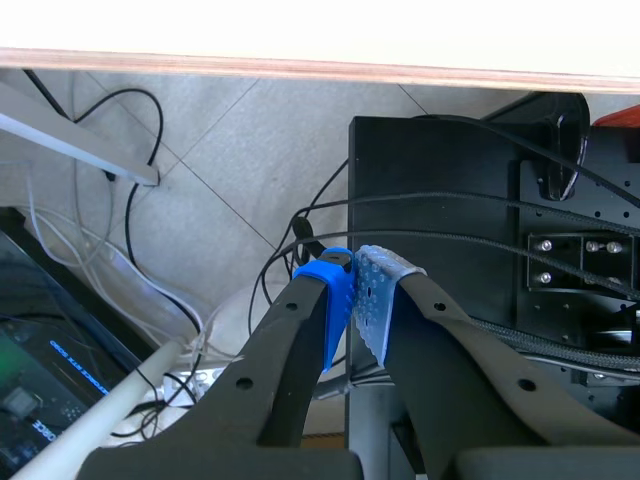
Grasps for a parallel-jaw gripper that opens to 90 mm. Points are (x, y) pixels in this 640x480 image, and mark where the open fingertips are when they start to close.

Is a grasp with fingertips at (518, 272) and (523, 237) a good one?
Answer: Yes

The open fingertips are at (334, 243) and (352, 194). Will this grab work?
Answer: No

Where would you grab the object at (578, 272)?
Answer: [[461, 267], [471, 211]]

